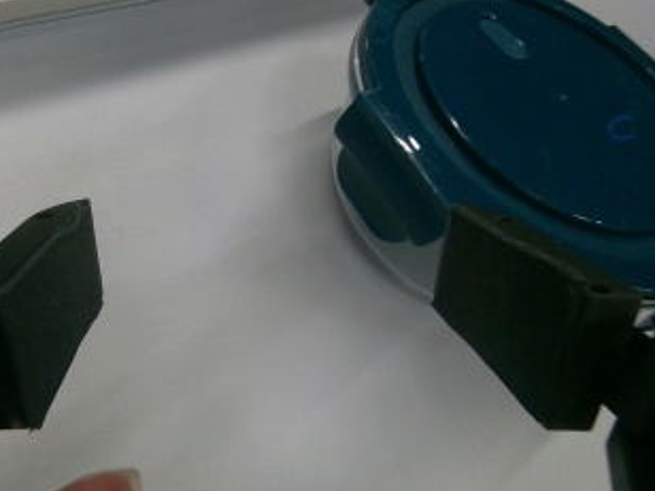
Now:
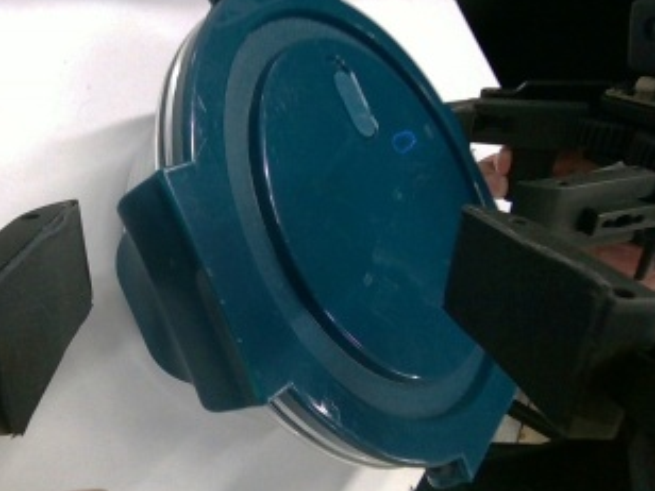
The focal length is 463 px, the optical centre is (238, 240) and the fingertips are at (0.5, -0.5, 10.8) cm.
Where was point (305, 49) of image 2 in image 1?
[450, 12]
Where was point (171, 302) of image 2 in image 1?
[383, 179]
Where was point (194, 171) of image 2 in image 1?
[381, 91]
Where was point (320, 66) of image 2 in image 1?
[465, 20]
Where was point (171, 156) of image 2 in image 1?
[363, 86]
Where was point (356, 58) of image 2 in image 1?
[495, 8]
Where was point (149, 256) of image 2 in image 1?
[361, 153]
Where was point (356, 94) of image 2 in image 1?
[502, 32]
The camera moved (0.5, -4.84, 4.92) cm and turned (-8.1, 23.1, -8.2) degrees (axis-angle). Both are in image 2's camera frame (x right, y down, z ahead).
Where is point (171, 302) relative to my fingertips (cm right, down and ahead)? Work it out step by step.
Same point in image 1: (383, 179)
Lens distortion: small
Without the rotation = (383, 179) rotated by (8.1, -23.1, 8.2) degrees = (205, 122)
Parallax in y = 122 - 302 = -180 px
Pixels from centre = 122 - 240 = -118 px
Depth = (focal length * move down - pixels from centre * move ahead) / parallax = (463 * (-4.84) - (-118) * 4.92) / (-180) = (-2240.92 - (-580.56)) / (-180) = -1660.36 / (-180) = 9.2 cm
Right of the camera = (x - centre x) * depth / focal length = (171 - 238) * 9.2 / 463 = -1.3 cm
Down from the camera = (y - centre y) * depth / focal length = (302 - 240) * 9.2 / 463 = 1.2 cm
Offset = (right, down, depth) - fingertips = (-1.3, 1.2, 9.2) - (0.5, -0.5, 10.8) = (-1.8, 1.7, -1.6) cm
Between the fingers? maybe
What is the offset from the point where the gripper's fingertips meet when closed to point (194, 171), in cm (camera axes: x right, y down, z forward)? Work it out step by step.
Same point in image 1: (381, 91)
Lens distortion: small
Without the rotation = (381, 91) rotated by (8.1, -23.1, 8.2) degrees = (217, 33)
Parallax in y = 33 - 171 = -138 px
Pixels from centre = 33 - 240 = -207 px
Depth = (focal length * move down - pixels from centre * move ahead) / parallax = (463 * (-4.84) - (-207) * 4.92) / (-138) = (-2240.92 - (-1018.44)) / (-138) = -1222.48 / (-138) = 8.9 cm
Right of the camera = (x - centre x) * depth / focal length = (194 - 238) * 8.9 / 463 = -0.8 cm
Down from the camera = (y - centre y) * depth / focal length = (171 - 240) * 8.9 / 463 = -1.3 cm
Offset = (right, down, depth) - fingertips = (-0.8, -1.3, 8.9) - (0.5, -0.5, 10.8) = (-1.3, -0.8, -1.9) cm
Between the fingers? maybe
